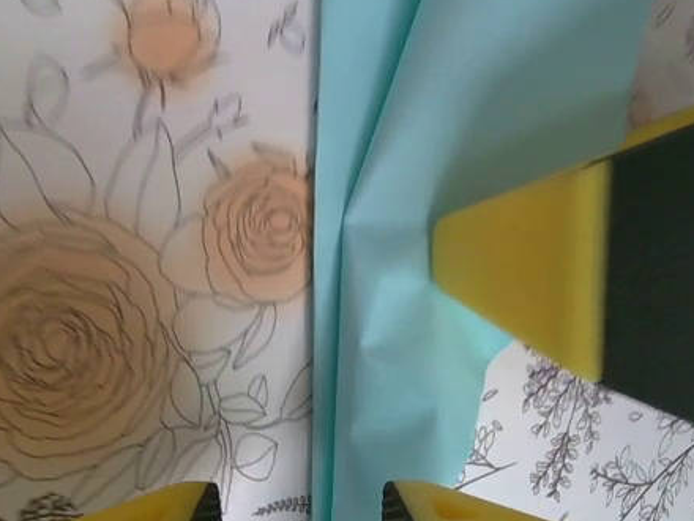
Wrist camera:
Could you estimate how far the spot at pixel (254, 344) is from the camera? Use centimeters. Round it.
11 cm
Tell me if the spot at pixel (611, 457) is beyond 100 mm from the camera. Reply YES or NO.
YES
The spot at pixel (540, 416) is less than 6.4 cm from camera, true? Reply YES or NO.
NO
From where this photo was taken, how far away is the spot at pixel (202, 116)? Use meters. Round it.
0.11 m
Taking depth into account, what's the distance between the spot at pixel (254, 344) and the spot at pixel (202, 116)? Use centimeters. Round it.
4 cm
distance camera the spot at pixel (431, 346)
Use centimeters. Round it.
12 cm
